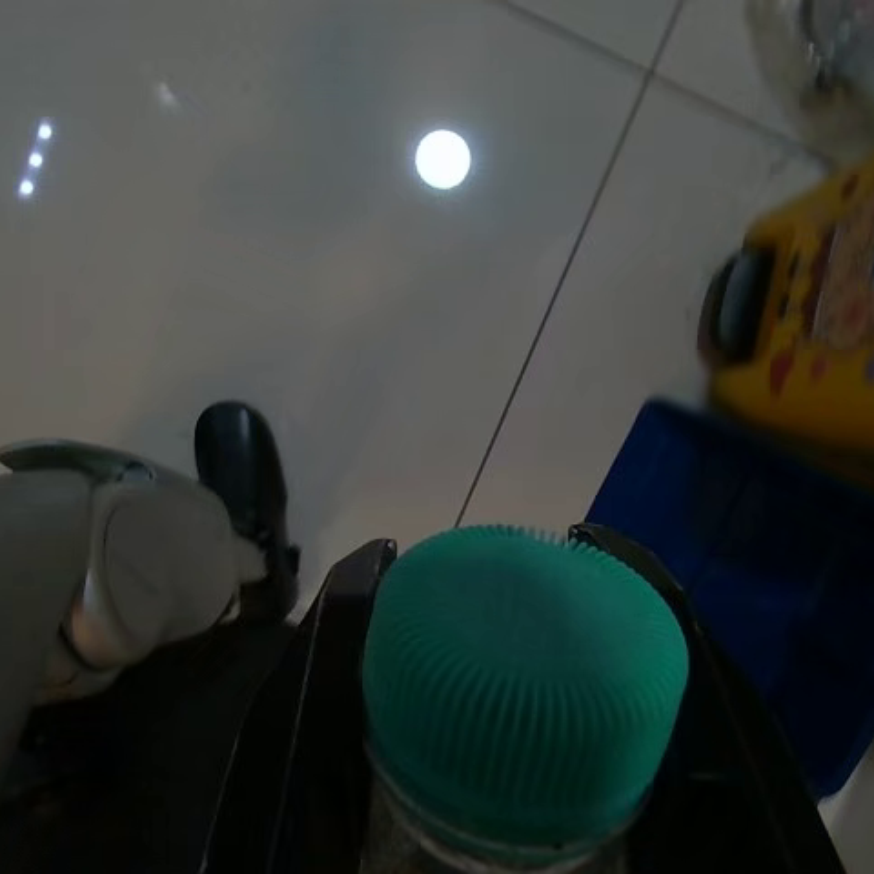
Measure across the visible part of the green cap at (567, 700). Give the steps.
Physical size ≈ 2.8 cm
Edges: (362, 699), (681, 702)
Apparent size = √((681 − 362)² + (702 − 699)²) = 319 px
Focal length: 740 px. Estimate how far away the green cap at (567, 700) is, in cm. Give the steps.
Depth = focal length × physical size / apparent size = 740 × 2.8 / 319 = 6.5 cm
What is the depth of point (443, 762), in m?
0.062
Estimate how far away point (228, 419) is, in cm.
61.9
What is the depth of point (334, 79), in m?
0.642
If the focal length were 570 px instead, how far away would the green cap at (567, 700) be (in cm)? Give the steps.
Depth = focal length × physical size / apparent size = 570 × 2.8 / 319 = 5.0 cm
